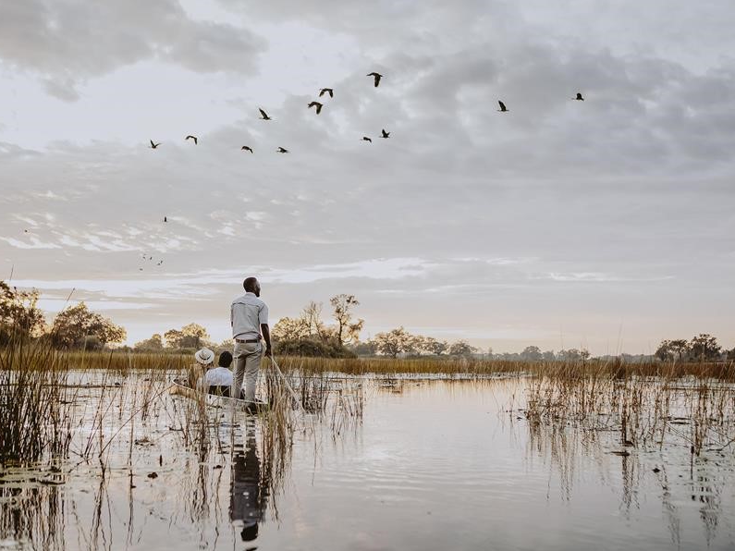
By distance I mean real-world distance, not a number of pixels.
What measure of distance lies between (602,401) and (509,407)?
290cm

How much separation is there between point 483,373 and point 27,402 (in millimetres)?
34325

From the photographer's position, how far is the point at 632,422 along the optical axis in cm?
1291

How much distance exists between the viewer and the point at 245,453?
8.28 m

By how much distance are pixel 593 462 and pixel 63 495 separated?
6.48 metres

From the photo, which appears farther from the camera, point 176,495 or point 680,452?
point 680,452

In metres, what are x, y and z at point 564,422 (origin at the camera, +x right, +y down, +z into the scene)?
(4.02, 3.01, 12.94)

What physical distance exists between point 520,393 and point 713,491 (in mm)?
16117

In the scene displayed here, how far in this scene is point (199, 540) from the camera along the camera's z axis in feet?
15.7

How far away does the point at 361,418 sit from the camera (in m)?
13.1

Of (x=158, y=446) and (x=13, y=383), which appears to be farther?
(x=158, y=446)

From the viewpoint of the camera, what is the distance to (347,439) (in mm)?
10199

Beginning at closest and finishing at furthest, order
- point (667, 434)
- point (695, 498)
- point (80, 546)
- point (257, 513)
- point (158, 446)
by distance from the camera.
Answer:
point (80, 546)
point (257, 513)
point (695, 498)
point (158, 446)
point (667, 434)

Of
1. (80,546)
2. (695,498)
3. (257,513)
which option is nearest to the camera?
(80,546)

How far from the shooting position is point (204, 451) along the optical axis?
7.98m

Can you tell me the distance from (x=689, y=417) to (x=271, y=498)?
9.98 meters

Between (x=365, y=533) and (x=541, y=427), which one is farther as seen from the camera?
(x=541, y=427)

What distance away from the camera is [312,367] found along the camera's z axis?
1716cm

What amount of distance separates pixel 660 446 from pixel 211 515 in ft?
23.8

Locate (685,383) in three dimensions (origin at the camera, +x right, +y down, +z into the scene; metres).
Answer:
(15.41, 5.23, 30.78)

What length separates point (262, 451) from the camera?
27.7ft

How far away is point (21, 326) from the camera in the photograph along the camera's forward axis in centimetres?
706

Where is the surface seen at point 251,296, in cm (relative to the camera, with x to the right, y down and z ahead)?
(-225, 41, 1219)
